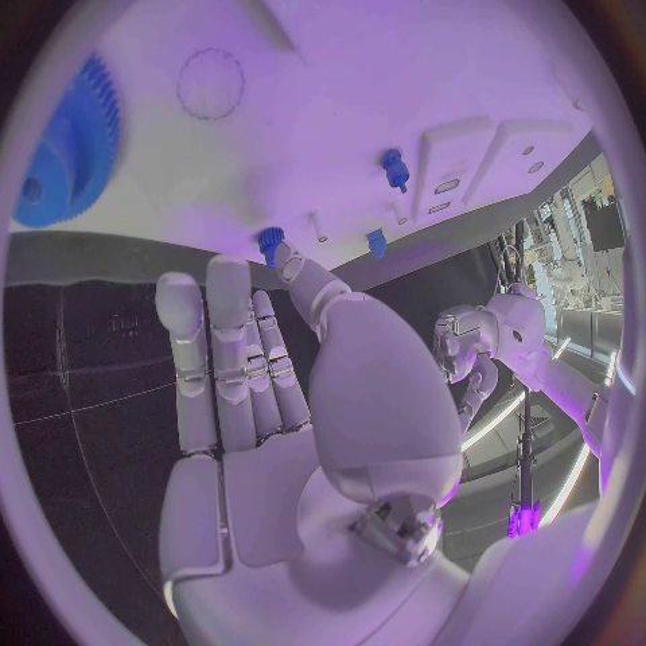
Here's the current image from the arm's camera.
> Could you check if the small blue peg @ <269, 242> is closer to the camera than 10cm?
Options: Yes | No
No
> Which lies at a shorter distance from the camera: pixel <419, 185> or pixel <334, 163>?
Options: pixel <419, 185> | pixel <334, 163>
pixel <334, 163>
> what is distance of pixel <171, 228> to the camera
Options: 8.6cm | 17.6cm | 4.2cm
8.6cm
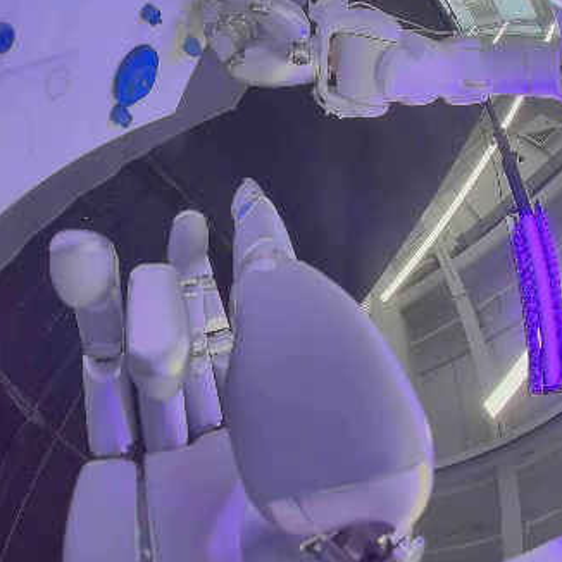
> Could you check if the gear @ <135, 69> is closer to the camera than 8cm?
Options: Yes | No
No
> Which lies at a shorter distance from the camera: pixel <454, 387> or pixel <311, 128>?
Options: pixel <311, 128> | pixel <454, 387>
pixel <311, 128>
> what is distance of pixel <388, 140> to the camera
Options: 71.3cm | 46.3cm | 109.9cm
109.9cm
